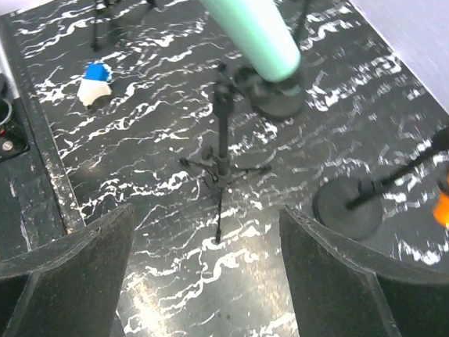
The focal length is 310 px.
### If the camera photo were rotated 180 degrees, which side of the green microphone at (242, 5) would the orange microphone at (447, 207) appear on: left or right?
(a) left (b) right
a

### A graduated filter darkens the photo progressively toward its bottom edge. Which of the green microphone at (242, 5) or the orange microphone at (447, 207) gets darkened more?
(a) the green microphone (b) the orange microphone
b

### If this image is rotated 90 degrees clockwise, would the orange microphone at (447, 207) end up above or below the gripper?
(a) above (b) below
b

